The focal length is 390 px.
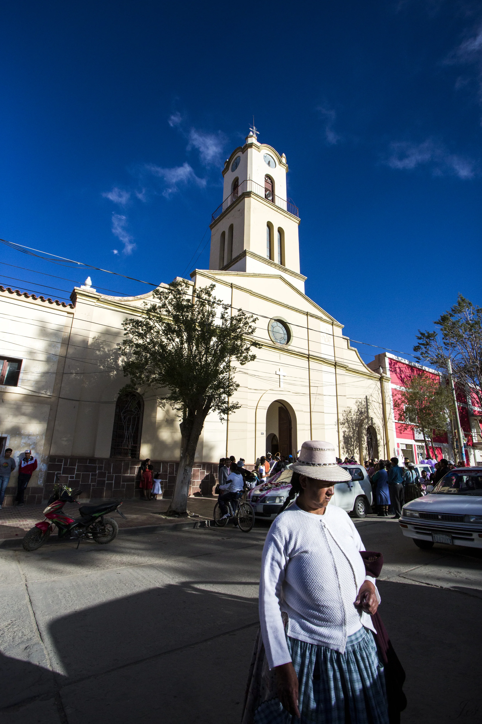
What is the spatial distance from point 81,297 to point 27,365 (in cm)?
320

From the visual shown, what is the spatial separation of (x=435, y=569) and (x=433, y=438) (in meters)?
23.9

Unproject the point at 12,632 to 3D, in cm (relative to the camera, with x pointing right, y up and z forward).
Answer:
(-225, -266, 380)

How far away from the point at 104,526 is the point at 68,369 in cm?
756

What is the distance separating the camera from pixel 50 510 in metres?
7.38

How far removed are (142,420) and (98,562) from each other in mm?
9150

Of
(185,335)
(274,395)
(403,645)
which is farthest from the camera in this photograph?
(274,395)

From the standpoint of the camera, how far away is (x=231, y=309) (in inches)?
734

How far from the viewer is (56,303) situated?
14.0 m

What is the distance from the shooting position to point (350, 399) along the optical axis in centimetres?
2348

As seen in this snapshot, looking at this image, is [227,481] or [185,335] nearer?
[227,481]

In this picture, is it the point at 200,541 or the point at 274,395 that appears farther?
the point at 274,395

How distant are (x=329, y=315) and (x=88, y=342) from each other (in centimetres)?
1487

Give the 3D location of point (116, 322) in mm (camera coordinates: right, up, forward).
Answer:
(-4964, 1555, 15352)

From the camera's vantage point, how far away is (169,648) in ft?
11.3

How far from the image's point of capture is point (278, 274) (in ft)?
72.0

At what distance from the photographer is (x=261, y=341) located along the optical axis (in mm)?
19719

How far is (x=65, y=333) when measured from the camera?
46.1 ft

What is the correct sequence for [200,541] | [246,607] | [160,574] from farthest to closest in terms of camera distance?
[200,541] → [160,574] → [246,607]

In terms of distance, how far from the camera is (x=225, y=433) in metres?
17.5

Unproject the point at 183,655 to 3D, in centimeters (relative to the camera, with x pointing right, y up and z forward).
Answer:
(-50, -253, 333)

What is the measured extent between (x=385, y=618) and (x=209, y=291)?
10739 millimetres

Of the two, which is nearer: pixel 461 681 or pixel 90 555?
pixel 461 681
